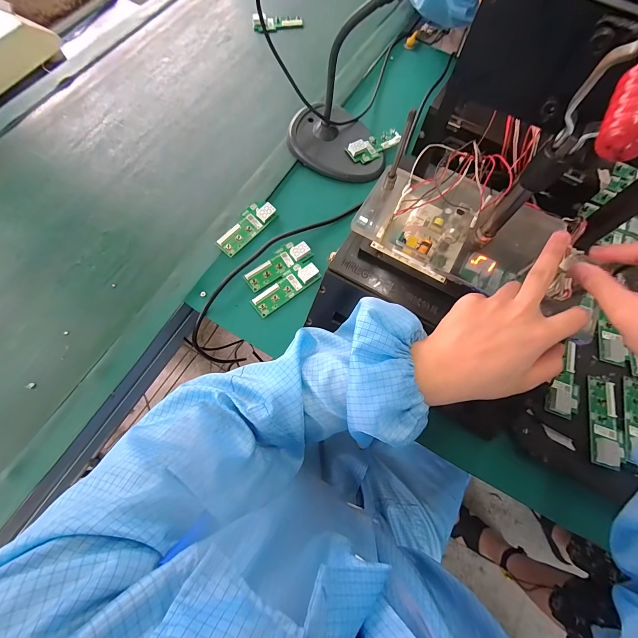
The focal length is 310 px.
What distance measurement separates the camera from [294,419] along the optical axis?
0.273 m

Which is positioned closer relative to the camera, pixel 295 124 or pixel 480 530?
pixel 295 124

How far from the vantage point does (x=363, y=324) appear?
243 millimetres

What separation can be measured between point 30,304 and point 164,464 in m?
0.359

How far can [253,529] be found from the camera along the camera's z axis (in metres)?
0.216

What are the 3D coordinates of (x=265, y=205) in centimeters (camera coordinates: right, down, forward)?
(-7.8, -16.6, 45.6)

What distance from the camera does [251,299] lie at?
421mm

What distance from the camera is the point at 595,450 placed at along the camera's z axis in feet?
1.144

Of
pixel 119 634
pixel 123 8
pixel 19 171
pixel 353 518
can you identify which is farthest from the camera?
pixel 123 8

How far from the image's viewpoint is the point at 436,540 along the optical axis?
0.503 m

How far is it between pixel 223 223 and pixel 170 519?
1.225 feet

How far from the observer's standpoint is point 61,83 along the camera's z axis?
21.78 inches

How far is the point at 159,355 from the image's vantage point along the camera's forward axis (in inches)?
16.70

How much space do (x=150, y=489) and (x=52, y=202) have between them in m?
0.483

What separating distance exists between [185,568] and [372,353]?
0.575 feet

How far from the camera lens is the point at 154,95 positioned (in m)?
0.550

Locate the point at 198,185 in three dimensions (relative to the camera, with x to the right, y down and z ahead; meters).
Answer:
(-0.188, -0.208, 0.485)

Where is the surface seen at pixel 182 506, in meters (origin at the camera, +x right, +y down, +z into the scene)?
(-0.091, 0.125, 0.207)

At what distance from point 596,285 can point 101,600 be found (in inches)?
14.91

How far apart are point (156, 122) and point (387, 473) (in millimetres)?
713

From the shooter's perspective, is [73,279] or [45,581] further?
[73,279]

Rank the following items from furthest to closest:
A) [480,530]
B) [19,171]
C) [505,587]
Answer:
[480,530], [505,587], [19,171]

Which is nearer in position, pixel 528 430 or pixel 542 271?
pixel 542 271
